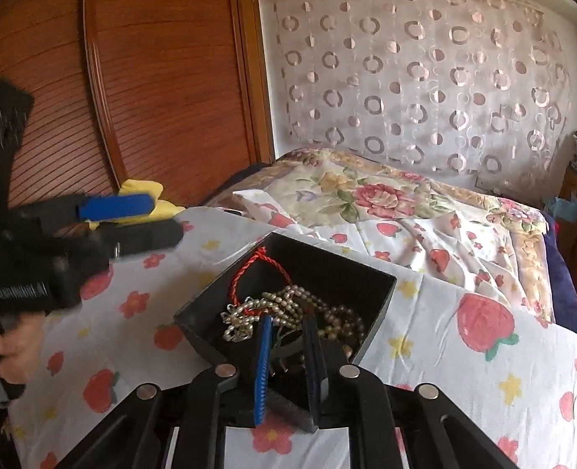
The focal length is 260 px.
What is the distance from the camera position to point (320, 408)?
6.4 centimetres

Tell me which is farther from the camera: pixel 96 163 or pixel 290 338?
pixel 96 163

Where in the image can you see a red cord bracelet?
[254,264]

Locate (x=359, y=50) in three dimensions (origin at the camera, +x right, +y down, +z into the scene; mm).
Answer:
(507, -1342, 1461)

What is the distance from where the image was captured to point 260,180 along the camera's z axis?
1080 mm

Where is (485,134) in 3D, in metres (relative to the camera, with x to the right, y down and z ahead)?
(1.361, -0.734, 1.299)

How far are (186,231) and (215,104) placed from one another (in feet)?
2.765

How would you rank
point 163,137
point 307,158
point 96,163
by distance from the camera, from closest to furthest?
point 96,163 < point 163,137 < point 307,158

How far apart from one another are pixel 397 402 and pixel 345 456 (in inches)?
4.67

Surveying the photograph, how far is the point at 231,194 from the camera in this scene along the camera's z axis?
97.0cm

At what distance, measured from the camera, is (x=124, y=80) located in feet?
1.984

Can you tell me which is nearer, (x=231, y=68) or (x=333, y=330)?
(x=333, y=330)

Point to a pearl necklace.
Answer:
[283, 302]

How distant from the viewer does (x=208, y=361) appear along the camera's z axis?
0.188 metres

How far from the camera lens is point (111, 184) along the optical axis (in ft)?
2.340

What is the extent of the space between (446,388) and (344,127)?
201.1 cm

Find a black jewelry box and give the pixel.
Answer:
(376, 306)

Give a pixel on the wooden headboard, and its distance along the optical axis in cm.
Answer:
(141,80), 66.2 cm

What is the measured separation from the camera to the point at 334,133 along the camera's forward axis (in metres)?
1.956

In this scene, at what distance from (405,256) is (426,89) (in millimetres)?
1434

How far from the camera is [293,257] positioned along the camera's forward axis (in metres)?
0.242
